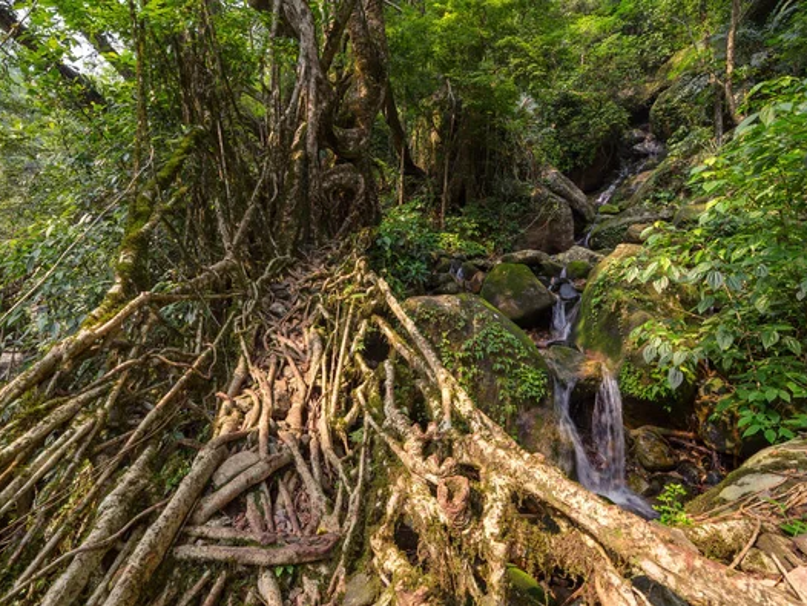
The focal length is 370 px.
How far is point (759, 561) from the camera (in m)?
1.401
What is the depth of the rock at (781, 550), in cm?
148.6
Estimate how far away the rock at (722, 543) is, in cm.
145.9
